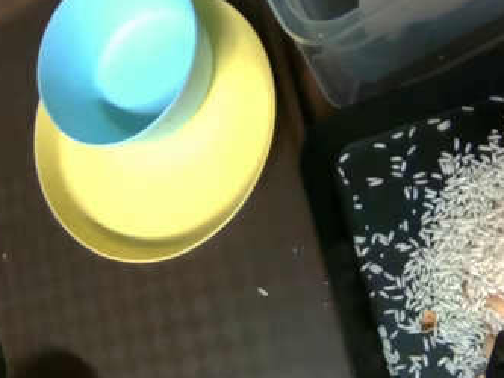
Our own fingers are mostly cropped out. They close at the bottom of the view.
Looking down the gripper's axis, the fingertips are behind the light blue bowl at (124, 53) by 28.7 cm.
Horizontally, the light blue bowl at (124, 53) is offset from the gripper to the left.
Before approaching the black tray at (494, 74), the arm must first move 13.3 cm right and 2.1 cm up.
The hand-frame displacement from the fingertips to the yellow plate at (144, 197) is 6.5 cm left, 6.9 cm down and 22.9 cm forward.
